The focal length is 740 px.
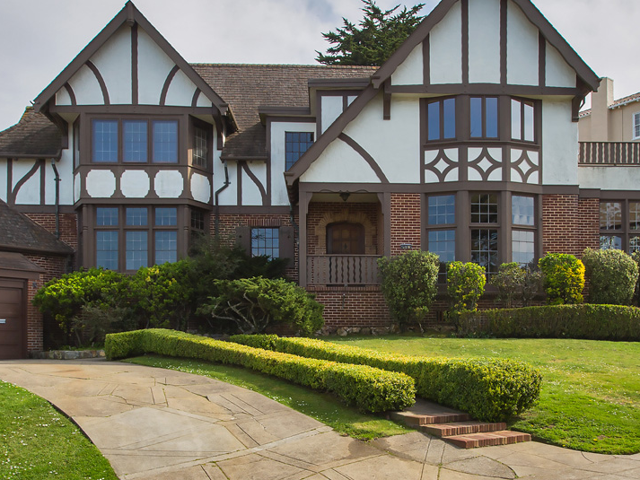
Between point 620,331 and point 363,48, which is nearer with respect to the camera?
point 620,331

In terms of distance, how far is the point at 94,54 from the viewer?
2196 centimetres

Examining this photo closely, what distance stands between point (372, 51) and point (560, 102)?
19428mm

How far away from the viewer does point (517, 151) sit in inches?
819

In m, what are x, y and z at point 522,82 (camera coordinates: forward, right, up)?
(20.88, 5.75, 4.49)

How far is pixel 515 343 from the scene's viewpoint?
55.4ft

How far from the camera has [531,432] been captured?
10133 millimetres

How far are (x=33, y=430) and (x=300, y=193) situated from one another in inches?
485

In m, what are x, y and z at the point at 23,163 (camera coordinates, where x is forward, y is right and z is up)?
(23.47, -9.64, 2.48)

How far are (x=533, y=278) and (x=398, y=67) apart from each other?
22.6 feet

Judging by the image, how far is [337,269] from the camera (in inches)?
816

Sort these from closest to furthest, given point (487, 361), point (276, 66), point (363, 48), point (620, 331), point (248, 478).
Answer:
point (248, 478), point (487, 361), point (620, 331), point (276, 66), point (363, 48)

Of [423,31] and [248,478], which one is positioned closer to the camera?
[248,478]

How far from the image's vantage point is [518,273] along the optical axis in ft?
64.8

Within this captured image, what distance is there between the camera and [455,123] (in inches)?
820

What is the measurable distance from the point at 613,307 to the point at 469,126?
20.3 ft

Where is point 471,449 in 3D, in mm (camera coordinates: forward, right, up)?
(9505, 1904, -2635)

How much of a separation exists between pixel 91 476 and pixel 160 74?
636 inches

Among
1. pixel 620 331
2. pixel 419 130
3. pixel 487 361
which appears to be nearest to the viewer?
pixel 487 361

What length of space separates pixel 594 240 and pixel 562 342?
571cm

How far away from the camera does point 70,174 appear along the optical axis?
76.9 ft

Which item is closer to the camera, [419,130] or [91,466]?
[91,466]

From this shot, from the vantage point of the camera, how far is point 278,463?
891cm
